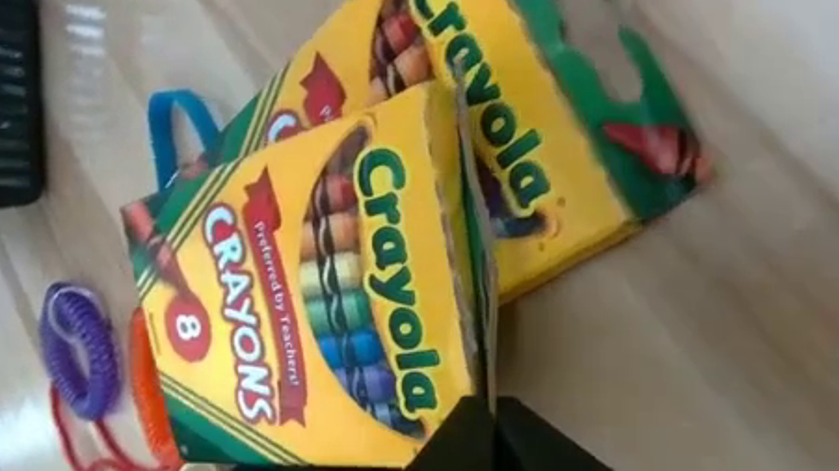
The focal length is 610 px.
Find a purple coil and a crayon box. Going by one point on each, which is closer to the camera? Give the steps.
Purple coil: pixel (73, 321), depth ≈ 23.3 cm
Crayon box: pixel (309, 257), depth ≈ 12.5 cm
Compare the depths: 12.5 < 23.3
Answer: crayon box
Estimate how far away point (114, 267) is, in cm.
22.4
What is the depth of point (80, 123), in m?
0.225
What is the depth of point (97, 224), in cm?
22.7
